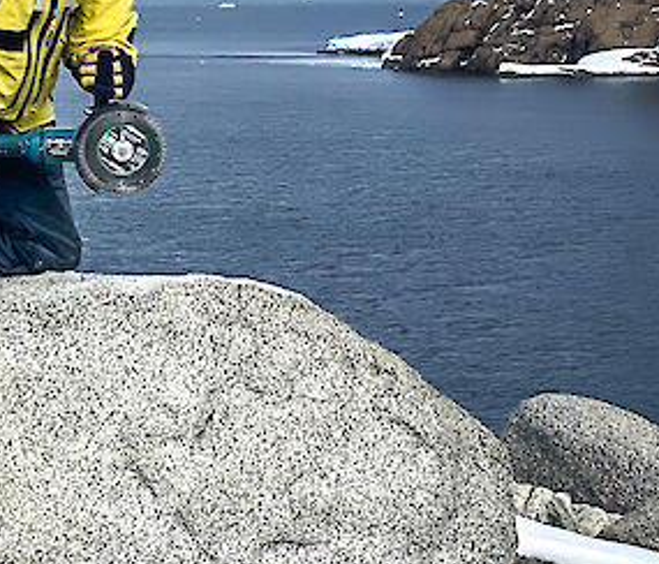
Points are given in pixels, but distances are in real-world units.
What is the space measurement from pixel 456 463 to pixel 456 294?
99.9 ft

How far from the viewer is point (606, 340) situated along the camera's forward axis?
34.3 metres

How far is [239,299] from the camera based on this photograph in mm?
7211

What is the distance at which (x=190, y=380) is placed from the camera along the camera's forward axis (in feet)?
22.9

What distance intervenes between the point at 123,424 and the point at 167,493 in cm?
33

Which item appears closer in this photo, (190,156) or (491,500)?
(491,500)

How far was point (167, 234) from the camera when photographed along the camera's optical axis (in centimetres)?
4335

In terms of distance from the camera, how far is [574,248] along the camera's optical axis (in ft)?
150

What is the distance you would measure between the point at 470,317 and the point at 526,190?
924 inches

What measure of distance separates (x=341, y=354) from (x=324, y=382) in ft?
0.56

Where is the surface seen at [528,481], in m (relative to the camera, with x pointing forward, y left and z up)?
(15.20, -1.78, -1.78)

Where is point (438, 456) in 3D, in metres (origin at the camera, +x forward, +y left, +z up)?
(7.19, -0.46, -0.74)

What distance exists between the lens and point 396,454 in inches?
280

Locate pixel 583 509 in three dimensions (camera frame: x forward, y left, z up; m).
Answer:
(13.22, -1.97, -1.76)

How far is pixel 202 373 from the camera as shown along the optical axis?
6999 millimetres

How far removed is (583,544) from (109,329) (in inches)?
172

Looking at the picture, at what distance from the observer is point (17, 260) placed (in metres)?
7.92

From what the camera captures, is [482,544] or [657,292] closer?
[482,544]

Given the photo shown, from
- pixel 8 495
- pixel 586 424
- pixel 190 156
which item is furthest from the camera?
pixel 190 156

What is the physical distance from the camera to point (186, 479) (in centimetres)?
681

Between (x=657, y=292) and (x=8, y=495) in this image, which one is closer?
(x=8, y=495)

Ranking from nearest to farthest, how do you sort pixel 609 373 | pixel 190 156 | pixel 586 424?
1. pixel 586 424
2. pixel 609 373
3. pixel 190 156

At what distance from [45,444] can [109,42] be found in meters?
2.10
